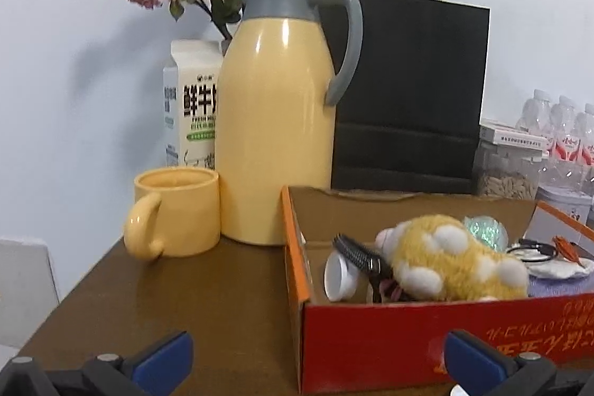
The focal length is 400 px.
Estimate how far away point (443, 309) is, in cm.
21.6
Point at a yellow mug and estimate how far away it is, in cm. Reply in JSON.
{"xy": [173, 218], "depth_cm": 38.4}
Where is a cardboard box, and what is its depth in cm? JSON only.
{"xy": [349, 346], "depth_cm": 22.0}
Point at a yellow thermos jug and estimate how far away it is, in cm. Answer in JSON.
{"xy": [282, 91], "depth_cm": 38.4}
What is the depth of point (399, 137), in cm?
55.1
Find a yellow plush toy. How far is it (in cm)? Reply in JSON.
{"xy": [434, 256], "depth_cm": 24.6}
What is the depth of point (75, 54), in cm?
58.4
